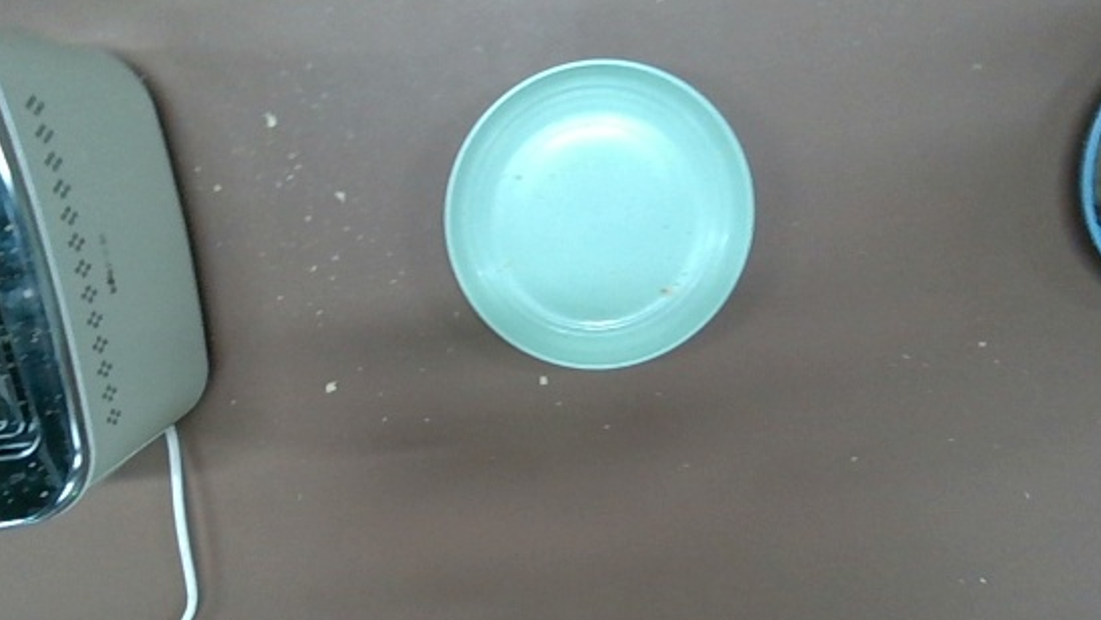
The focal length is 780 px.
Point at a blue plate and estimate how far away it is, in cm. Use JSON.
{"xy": [598, 212], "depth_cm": 52.2}
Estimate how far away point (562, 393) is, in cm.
55.9
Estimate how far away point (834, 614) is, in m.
0.605
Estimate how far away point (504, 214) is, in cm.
52.1
